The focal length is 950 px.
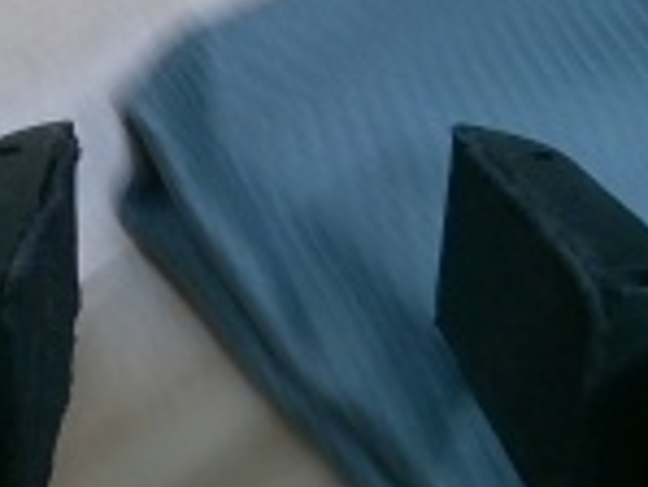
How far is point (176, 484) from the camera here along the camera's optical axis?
109 millimetres

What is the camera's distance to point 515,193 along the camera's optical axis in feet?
0.28

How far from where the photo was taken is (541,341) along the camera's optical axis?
0.08m

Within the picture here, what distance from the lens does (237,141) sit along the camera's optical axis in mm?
108

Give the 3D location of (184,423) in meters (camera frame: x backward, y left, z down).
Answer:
(-0.112, 0.017, 0.021)

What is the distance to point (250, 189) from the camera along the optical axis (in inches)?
4.10

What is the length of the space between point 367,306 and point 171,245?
0.076ft

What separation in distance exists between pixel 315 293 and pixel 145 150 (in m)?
0.03

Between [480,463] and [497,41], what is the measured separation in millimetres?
55

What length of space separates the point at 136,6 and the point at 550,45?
5.6 centimetres

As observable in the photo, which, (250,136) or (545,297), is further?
(250,136)

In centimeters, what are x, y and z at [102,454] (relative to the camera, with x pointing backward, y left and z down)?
(-10.9, 2.6, 2.4)

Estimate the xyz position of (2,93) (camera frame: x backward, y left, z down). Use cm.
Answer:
(-12.2, 4.3, -2.0)

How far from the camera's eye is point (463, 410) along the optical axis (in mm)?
100

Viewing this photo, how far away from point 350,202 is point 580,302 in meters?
0.04

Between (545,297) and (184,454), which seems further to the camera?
(184,454)

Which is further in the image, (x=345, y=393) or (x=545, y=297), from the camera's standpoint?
(x=345, y=393)

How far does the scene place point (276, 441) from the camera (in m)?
0.11

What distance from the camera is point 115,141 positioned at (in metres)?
0.12

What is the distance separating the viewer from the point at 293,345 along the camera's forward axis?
10.4cm
